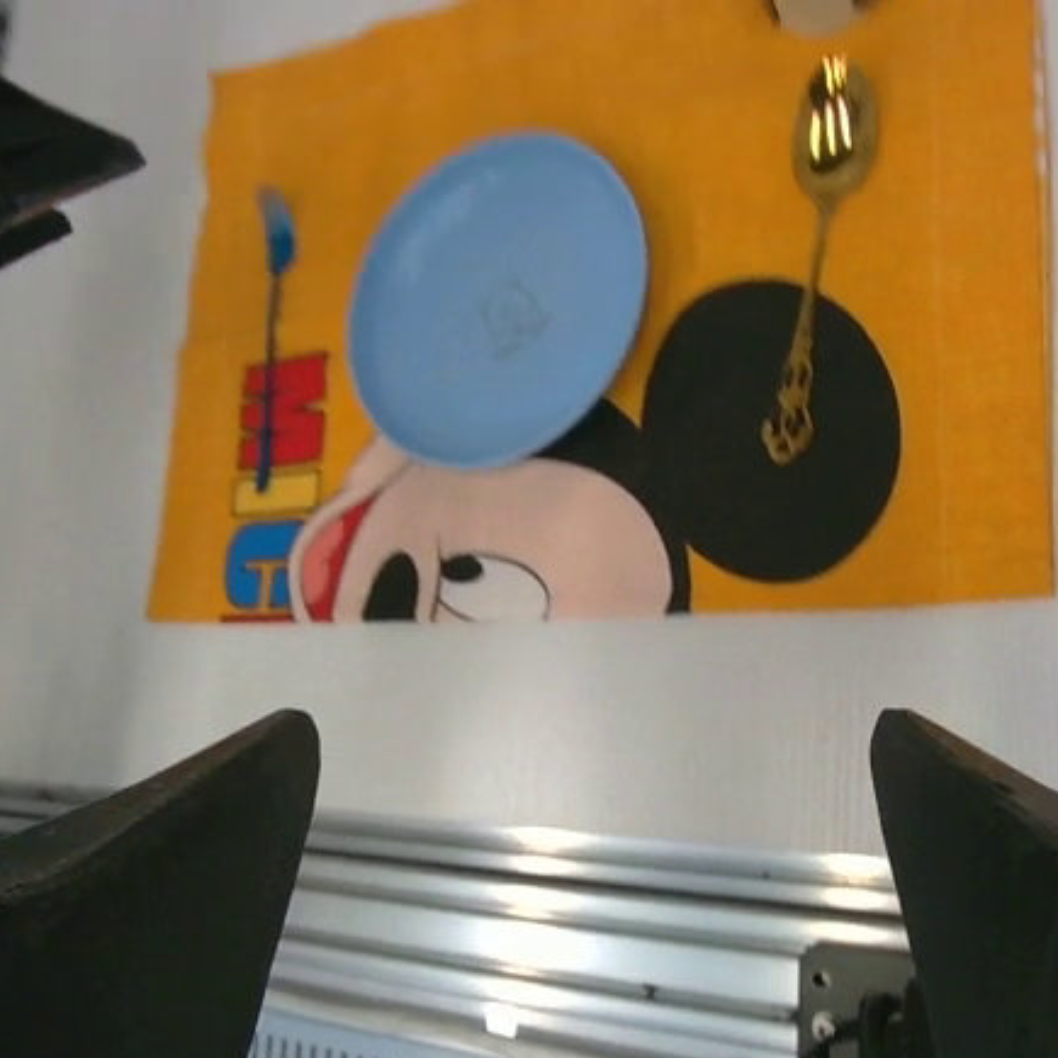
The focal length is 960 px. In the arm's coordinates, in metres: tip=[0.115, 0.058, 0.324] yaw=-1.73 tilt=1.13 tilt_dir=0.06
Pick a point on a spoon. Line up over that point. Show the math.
Spoon: pixel (835, 127)
Spot straight below the gripper: (894, 772)
Gap right in the image: about -0.004 m
Gap up in the image: about 0.314 m
Image right, in the arm's axes = (cos(yaw), sin(yaw)) = (cos(-1.73), sin(-1.73)) = (-0.159, -0.987)
Image up, in the arm's axes = (-sin(yaw), cos(yaw)) = (0.987, -0.159)
Move = gap right * image right + gap up * image up = -0.004 * (-0.159, -0.987) + 0.314 * (0.987, -0.159) = (0.311, -0.046) m
Target = tip + move = (0.115, 0.058) + (0.311, -0.046) = (0.426, 0.012) m
Distance to move = sqrt(0.311^2 + (-0.046)^2) = 0.314 m
Lined up before the move (within 0.02 m)? 0.314 >= 0.02, so no
